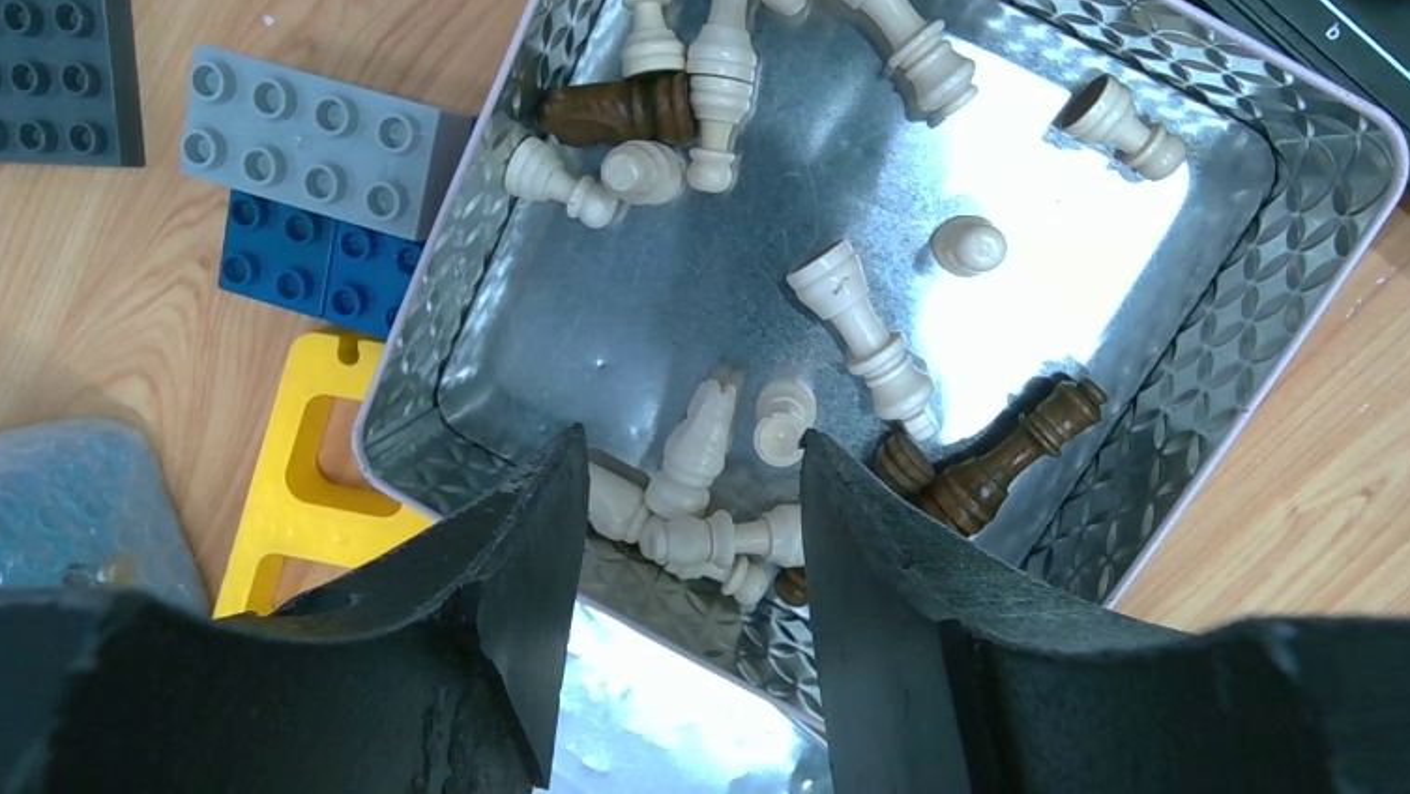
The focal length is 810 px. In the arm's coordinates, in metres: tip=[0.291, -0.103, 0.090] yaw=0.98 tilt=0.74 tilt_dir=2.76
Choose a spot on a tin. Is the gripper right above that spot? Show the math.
Tin: pixel (1289, 261)
Where the gripper would land: (745, 370)
Error right in the picture ≈ 0.121 m
Error up in the picture ≈ 0.034 m
Picture right, in the arm's axes = (cos(yaw), sin(yaw)) = (cos(0.98), sin(0.98)) = (0.557, 0.830)
Picture up, in the arm's axes = (-sin(yaw), cos(yaw)) = (-0.830, 0.557)
Move = error right × picture right + error up × picture up = 0.121 × (0.557, 0.830) + 0.034 × (-0.830, 0.557) = (0.039, 0.119) m
Goal = tip + move = (0.291, -0.103) + (0.039, 0.119) = (0.330, 0.016) m
Distance to move = √(0.039² + 0.119²) = 0.125 m
Lined up (within 0.02 m)? 0.125 ≥ 0.02, so no
